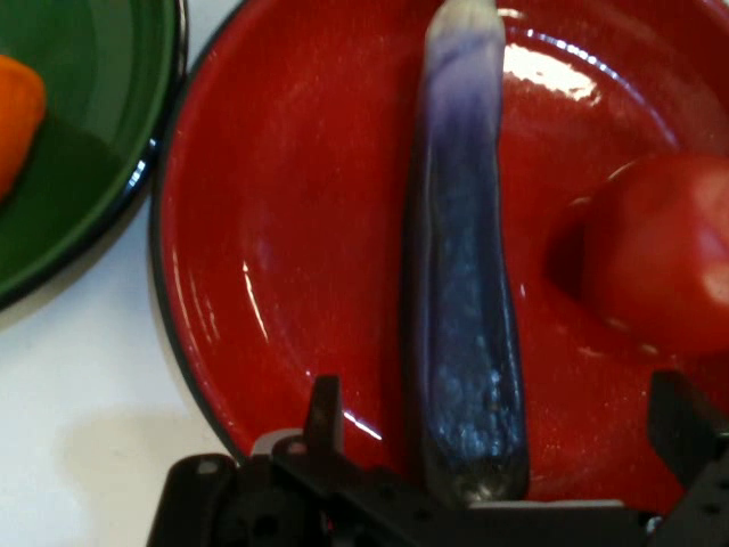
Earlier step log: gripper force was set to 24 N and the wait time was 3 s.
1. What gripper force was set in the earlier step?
24 N
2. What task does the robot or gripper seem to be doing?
It seems to be picking up or placing food items on dishes.
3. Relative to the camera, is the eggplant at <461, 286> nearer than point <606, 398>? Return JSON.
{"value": true}
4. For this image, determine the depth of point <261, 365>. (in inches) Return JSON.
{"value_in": 9.6}
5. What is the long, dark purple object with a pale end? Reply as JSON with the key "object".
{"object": "eggplant"}
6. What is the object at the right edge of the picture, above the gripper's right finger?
It is a round red object that looks like a tomato.
